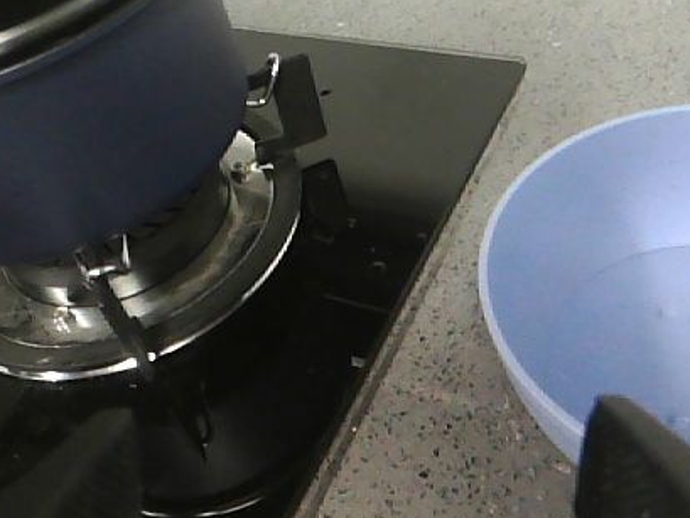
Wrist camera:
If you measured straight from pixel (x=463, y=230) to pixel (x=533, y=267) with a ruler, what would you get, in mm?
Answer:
roughly 80 millimetres
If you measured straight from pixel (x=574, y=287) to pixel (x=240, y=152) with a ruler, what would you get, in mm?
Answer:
roughly 181 millimetres
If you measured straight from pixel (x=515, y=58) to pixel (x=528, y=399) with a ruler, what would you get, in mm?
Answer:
roughly 255 millimetres
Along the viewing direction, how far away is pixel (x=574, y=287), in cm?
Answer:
Roughly 30.4 centimetres from the viewpoint.
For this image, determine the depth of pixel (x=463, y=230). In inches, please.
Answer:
Depth: 14.4 inches.
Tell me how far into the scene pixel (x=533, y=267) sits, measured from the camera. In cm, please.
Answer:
Its depth is about 28.9 centimetres.
